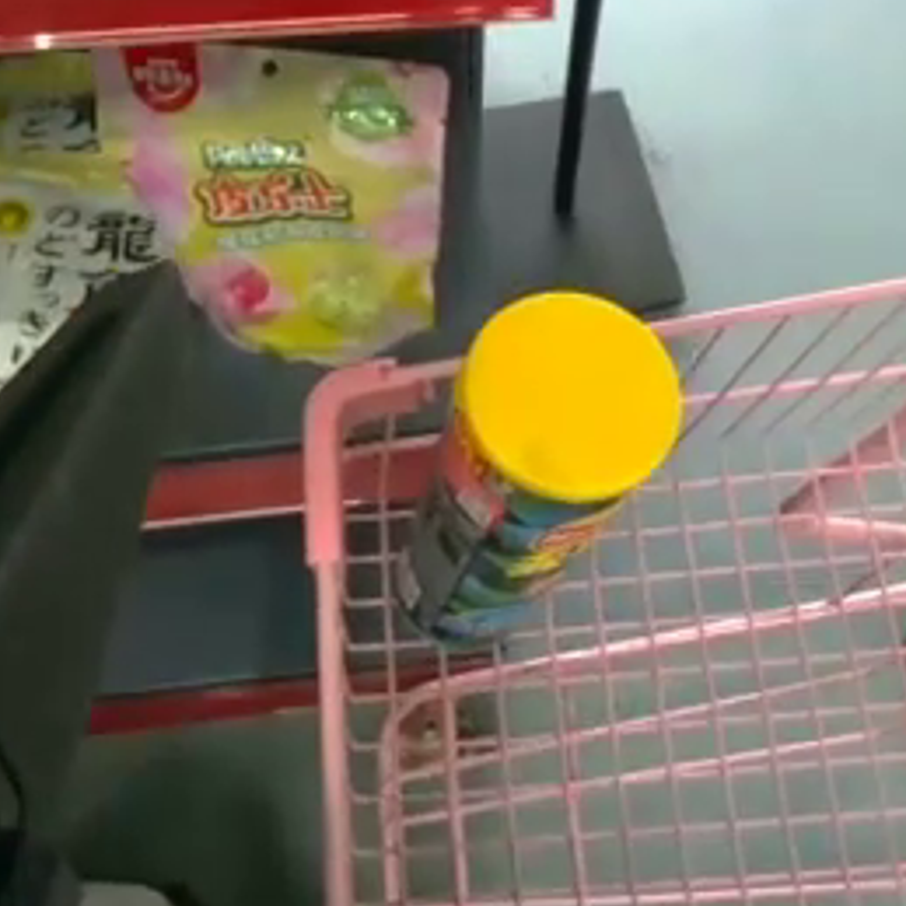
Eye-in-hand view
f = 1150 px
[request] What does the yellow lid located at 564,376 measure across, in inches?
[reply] 2.6 inches
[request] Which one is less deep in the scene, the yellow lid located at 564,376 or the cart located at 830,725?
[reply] the yellow lid
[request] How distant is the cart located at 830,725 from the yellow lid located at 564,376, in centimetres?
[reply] 83.4 centimetres
